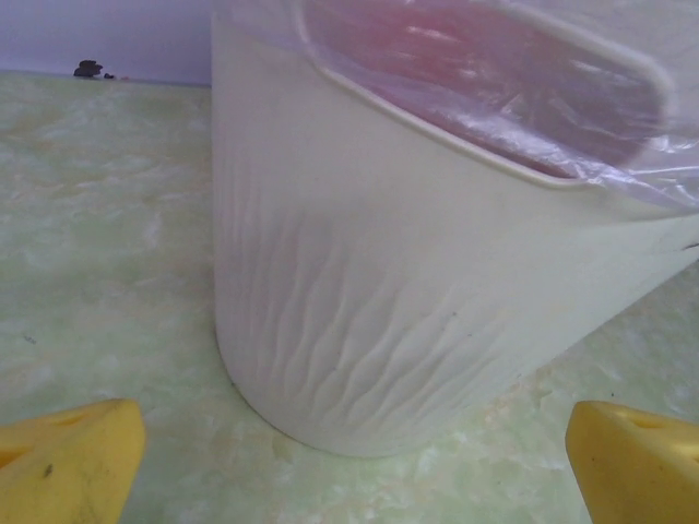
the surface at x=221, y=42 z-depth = 144 millimetres.
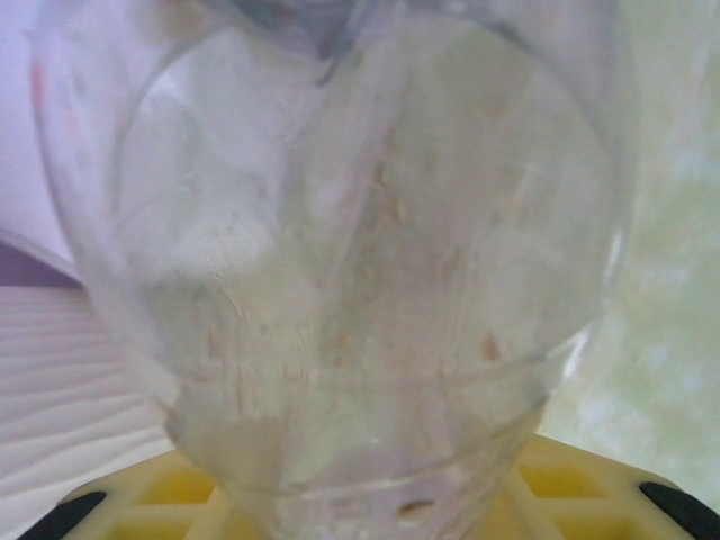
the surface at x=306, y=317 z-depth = 201 millimetres.
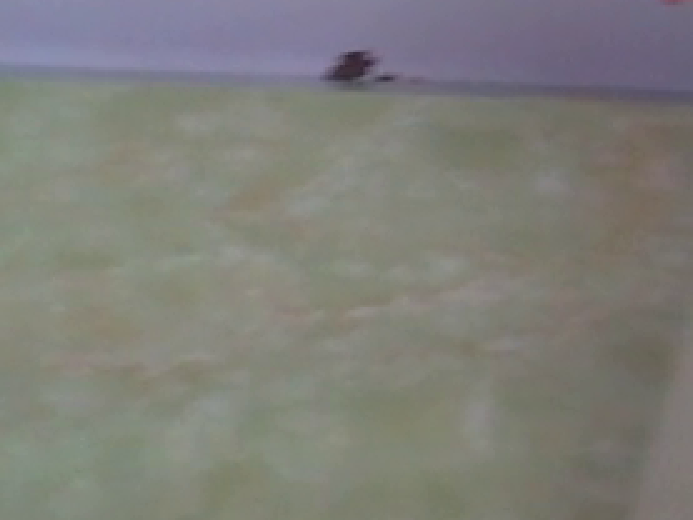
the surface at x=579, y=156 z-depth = 571 millimetres.
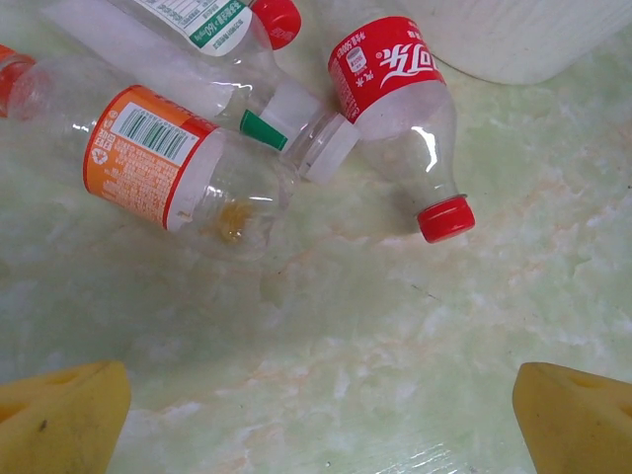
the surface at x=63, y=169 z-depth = 178 millimetres.
